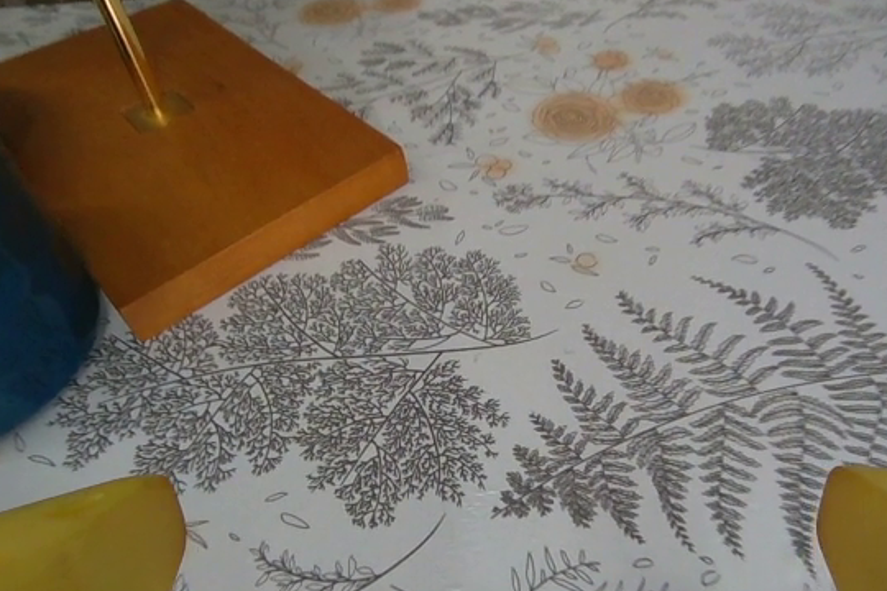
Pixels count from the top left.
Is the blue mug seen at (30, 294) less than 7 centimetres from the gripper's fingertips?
no

